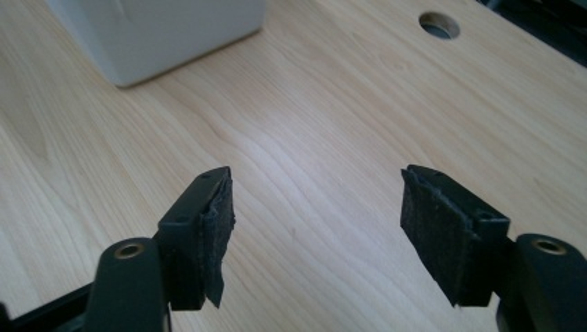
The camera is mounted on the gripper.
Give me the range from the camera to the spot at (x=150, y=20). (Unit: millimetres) About 218 millimetres from the camera.
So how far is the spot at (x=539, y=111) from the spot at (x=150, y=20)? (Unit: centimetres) 35.5 centimetres
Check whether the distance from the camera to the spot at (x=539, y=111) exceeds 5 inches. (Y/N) Y
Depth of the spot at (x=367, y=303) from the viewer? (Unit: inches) The depth is 7.6 inches.
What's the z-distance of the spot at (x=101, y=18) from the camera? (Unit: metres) Depth: 0.197 metres.
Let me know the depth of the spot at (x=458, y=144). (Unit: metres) Estimated at 0.260 metres.
